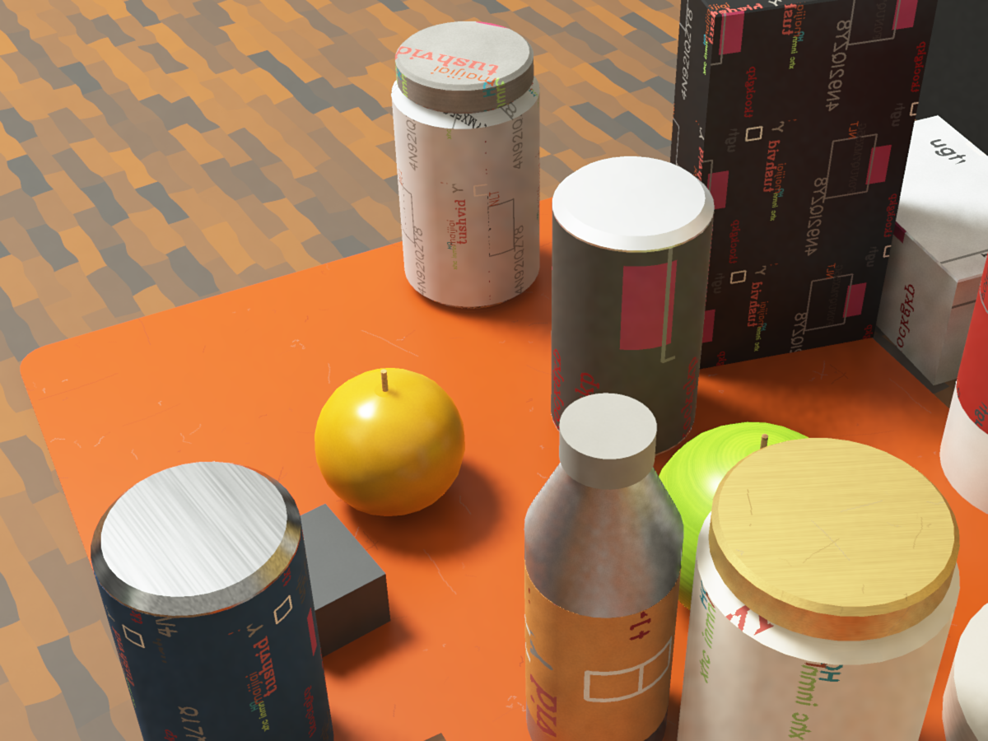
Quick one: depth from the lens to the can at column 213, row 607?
0.439 meters.
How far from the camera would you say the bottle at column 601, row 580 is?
0.461 meters.
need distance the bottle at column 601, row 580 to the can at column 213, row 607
0.120 meters.
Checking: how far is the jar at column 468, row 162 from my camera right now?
0.676 meters.
